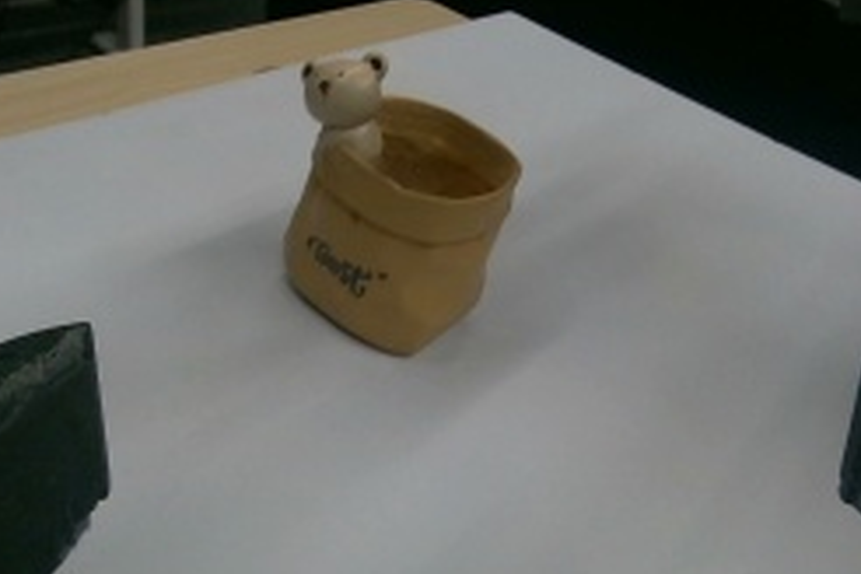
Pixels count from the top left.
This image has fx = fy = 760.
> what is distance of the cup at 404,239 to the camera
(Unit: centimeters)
~27.2 centimeters
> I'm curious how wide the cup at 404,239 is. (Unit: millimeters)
~74 millimeters
